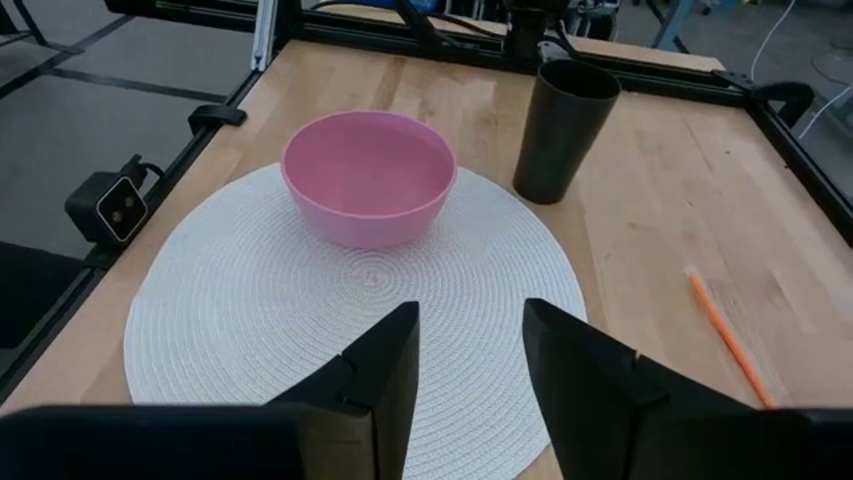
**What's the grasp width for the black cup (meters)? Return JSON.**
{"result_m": 0.067}

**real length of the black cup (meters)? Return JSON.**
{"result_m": 0.143}

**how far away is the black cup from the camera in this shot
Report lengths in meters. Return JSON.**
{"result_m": 0.390}

